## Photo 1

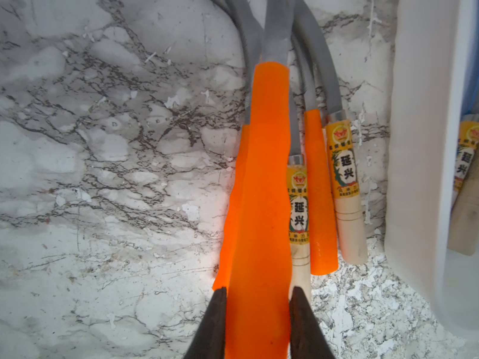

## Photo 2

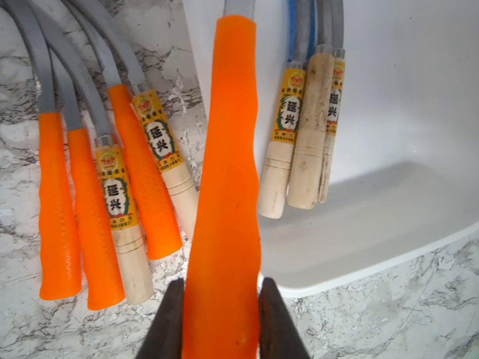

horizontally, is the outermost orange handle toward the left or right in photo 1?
Right.
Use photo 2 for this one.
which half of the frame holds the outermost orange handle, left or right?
Left.
